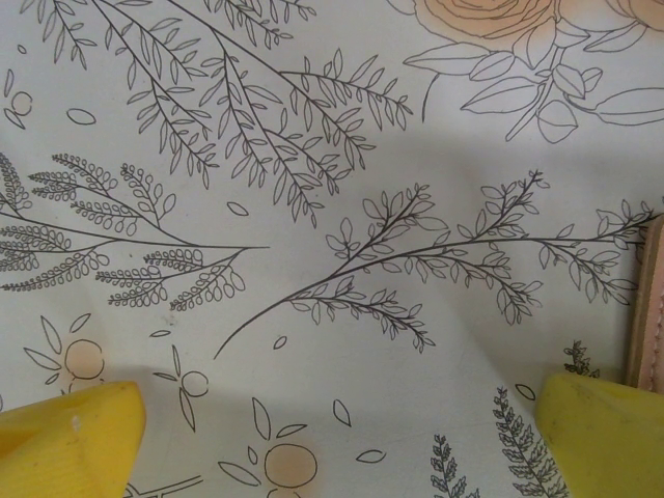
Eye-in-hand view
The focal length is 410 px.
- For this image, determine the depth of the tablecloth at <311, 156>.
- About 97 mm.
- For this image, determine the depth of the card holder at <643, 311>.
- About 89 mm.
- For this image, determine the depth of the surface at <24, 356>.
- About 103 mm.
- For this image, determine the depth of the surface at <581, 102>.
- About 92 mm.
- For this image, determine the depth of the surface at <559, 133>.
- About 93 mm.
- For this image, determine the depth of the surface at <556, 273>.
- About 92 mm.
